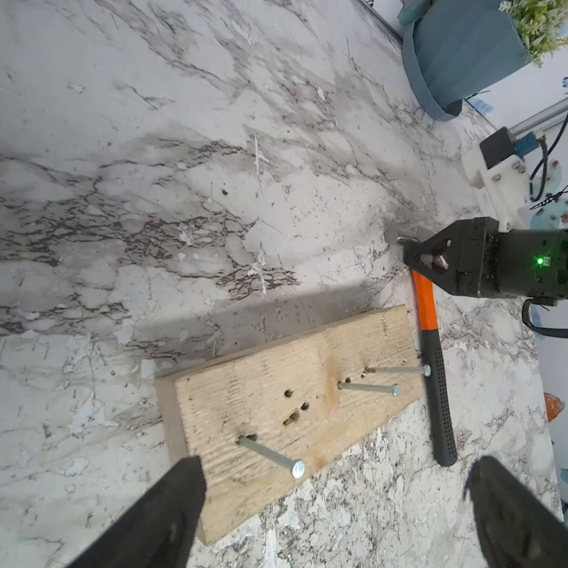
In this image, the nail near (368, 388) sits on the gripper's right.
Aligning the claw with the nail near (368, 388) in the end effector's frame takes 2.5 cm to the right and 6.5 cm down.
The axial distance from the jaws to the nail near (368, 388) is 10.1 cm.
